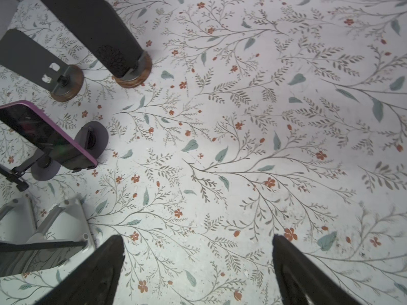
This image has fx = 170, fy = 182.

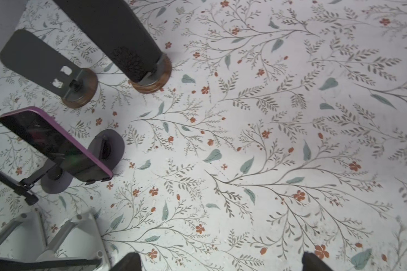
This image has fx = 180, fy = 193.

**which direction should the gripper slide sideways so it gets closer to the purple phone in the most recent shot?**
left

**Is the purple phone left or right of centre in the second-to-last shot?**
left

